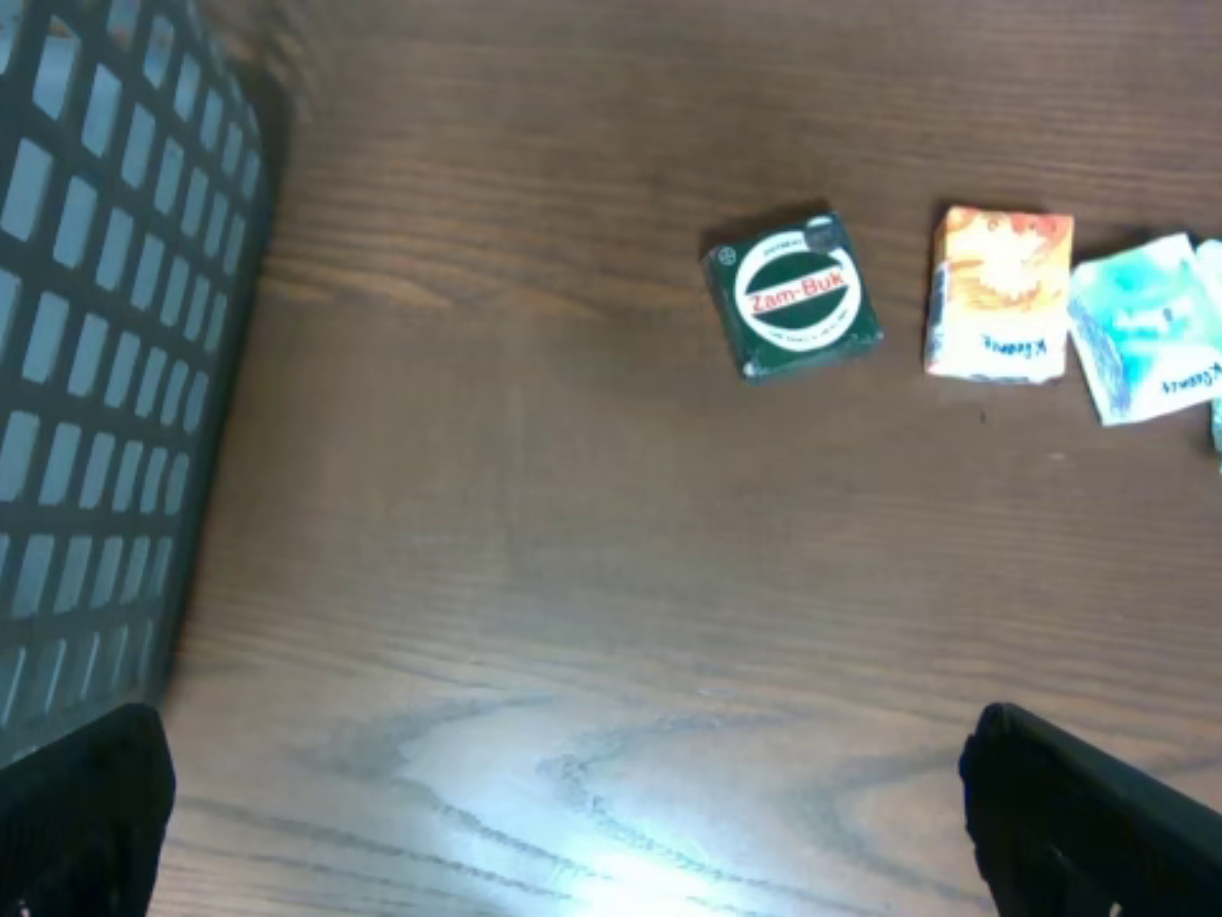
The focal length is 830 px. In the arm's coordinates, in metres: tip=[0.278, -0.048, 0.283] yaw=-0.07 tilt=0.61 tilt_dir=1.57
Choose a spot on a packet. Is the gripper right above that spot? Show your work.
Packet: pixel (1154, 329)
Going straight down, the gripper lands at: (583, 626)
Offset right in the image ≈ 0.244 m
Offset up in the image ≈ 0.129 m
Image right, in the arm's axes = (cos(yaw), sin(yaw)) = (cos(-0.07), sin(-0.07)) = (0.998, -0.070)
Image up, in the arm's axes = (-sin(yaw), cos(yaw)) = (0.070, 0.998)
Move = offset right × image right + offset up × image up = 0.244 × (0.998, -0.070) + 0.129 × (0.070, 0.998) = (0.253, 0.112) m
New position = tip + move = (0.278, -0.048) + (0.253, 0.112) = (0.531, 0.064) m
Length of the move = √(0.253² + 0.112²) = 0.277 m
Lined up (within 0.02 m)? 0.277 ≥ 0.02, so no
